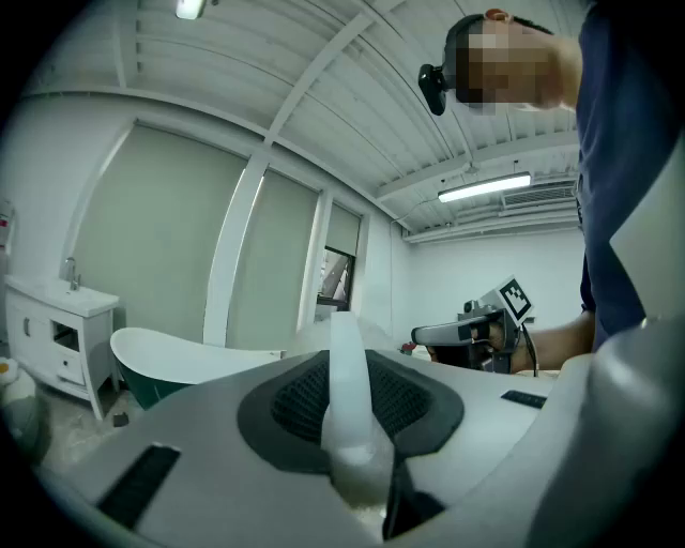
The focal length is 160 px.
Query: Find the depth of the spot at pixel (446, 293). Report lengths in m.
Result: About 2.760 meters
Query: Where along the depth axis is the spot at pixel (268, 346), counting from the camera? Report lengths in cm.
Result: About 161.2 centimeters
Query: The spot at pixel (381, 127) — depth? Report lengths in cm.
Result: About 132.8 centimeters
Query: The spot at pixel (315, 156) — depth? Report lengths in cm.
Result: About 161.2 centimeters
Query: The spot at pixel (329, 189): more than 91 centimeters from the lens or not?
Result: Yep
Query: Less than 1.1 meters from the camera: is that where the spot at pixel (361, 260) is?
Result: Nope
